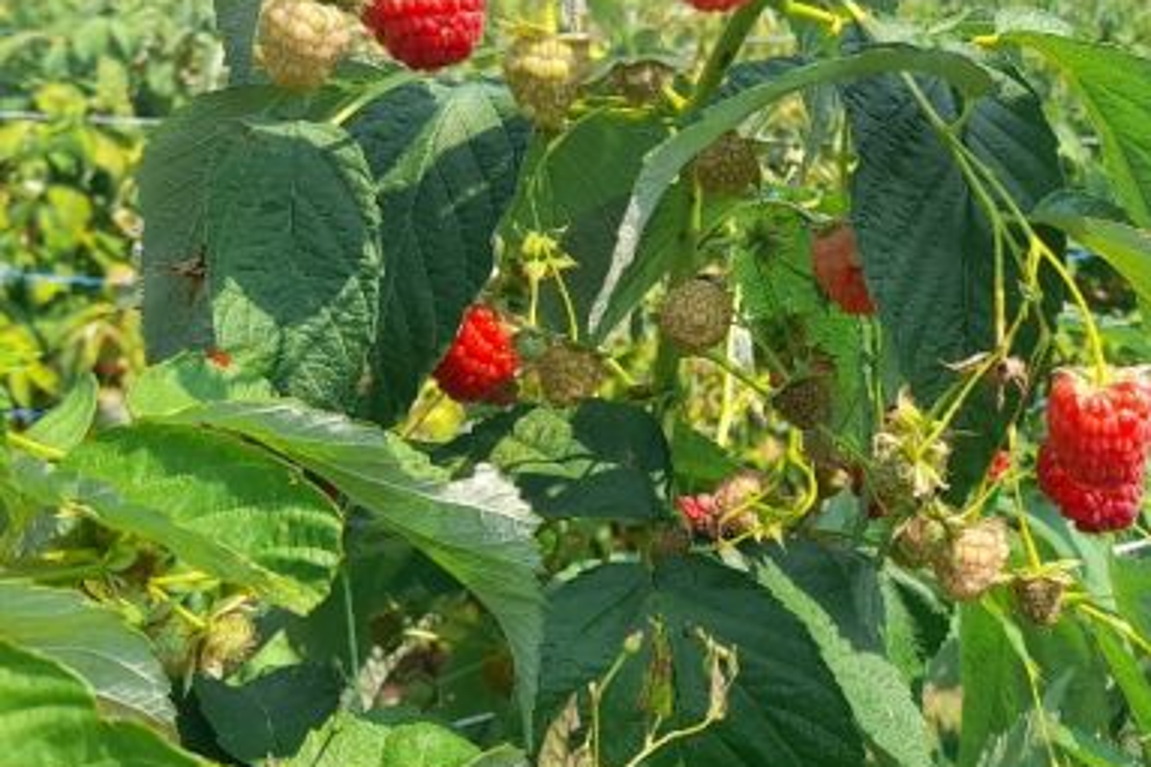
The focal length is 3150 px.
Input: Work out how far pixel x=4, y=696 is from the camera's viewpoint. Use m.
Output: 0.387 m.
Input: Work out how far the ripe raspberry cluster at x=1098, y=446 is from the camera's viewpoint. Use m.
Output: 0.551 m.
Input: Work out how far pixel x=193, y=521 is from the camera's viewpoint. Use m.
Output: 0.441 m.
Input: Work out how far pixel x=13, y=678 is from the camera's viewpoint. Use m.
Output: 0.387 m.
